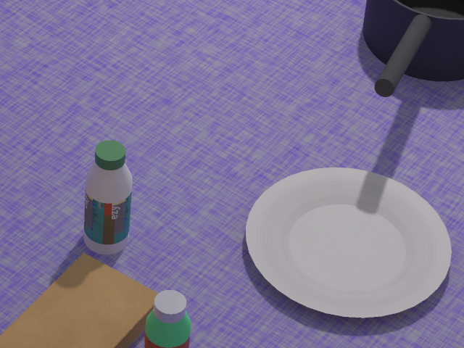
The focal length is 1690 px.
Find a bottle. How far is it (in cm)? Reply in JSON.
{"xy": [108, 200], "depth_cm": 168.5}
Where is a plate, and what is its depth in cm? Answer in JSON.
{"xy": [348, 242], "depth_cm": 177.5}
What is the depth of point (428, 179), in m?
1.861
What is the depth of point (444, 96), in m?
1.963
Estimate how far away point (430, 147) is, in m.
1.898
